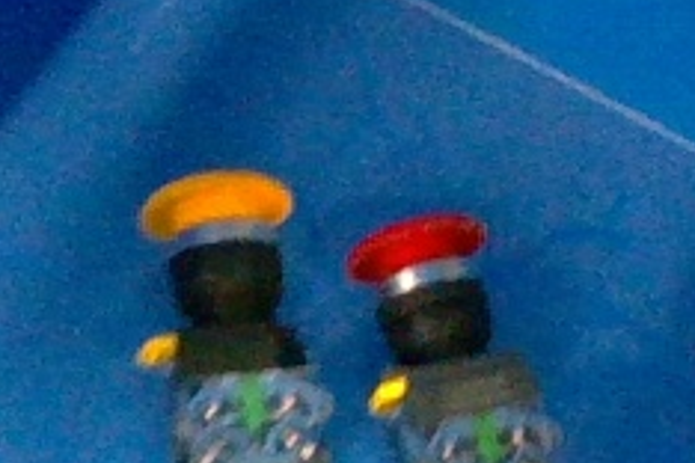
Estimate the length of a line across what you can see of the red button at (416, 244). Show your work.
Real size ~ 3.9 cm
Endpoints: (350, 265), (483, 223)
Apparent size = sqrt((483 - 350)**2 + (265 - 223)**2) = 139 px
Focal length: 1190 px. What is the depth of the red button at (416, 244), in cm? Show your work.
Depth = focal length * real size / apparent size = 1190 * 3.9 / 139 = 33.4 cm
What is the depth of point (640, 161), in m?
0.381
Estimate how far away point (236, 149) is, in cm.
35.4
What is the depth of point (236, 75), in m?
0.365
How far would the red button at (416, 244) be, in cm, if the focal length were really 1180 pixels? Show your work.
Depth = focal length * real size / apparent size = 1180 * 3.9 / 139 = 33.1 cm
